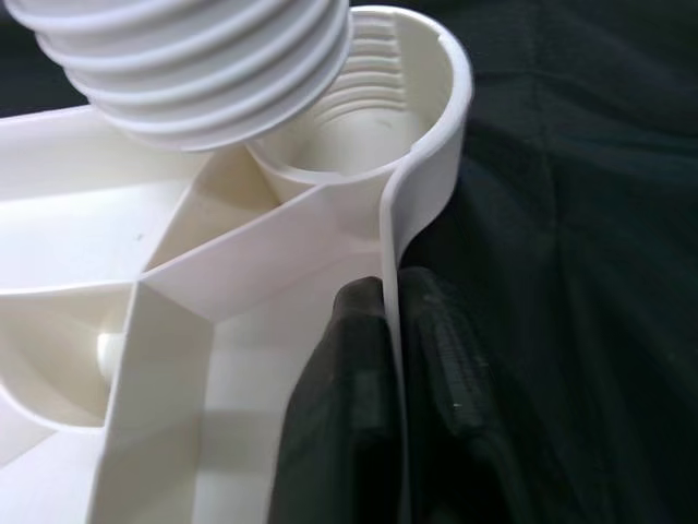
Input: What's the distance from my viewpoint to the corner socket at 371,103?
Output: About 15.3 centimetres
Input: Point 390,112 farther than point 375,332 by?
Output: About 8.4 centimetres
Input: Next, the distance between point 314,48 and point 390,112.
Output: About 8.3 centimetres
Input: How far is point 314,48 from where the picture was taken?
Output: About 7.5 centimetres
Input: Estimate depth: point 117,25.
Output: About 6.5 centimetres
